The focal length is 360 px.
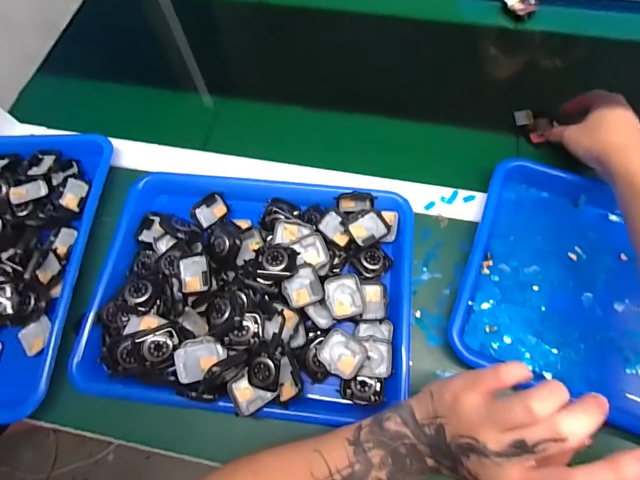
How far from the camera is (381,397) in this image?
353 mm

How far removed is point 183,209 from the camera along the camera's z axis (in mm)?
461

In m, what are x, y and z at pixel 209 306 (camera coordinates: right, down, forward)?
(-0.110, 0.065, 0.365)

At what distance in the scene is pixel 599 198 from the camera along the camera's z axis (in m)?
0.422

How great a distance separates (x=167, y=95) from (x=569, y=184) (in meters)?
0.686

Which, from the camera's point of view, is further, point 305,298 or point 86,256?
point 86,256

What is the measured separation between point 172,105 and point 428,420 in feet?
2.317

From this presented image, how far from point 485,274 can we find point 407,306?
0.102m

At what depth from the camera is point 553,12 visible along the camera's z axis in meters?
0.549

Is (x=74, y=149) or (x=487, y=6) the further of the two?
(x=487, y=6)

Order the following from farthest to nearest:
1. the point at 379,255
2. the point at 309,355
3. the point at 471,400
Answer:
1. the point at 379,255
2. the point at 309,355
3. the point at 471,400

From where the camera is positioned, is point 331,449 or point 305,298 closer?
point 331,449

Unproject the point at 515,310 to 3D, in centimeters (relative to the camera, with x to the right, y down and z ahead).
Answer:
(20.8, 7.5, 38.4)

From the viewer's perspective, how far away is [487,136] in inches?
19.01

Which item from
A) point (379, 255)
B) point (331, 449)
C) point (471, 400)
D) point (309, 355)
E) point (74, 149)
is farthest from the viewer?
point (74, 149)

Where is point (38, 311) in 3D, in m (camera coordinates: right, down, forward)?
(-0.304, 0.077, 0.401)

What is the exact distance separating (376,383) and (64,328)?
0.329 meters

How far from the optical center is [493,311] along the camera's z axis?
1.259 ft

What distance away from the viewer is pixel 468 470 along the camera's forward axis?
243 mm

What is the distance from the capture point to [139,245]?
0.423m

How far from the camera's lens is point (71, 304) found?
397 millimetres

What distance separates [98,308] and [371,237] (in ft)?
0.978

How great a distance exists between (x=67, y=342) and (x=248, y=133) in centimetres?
32.5
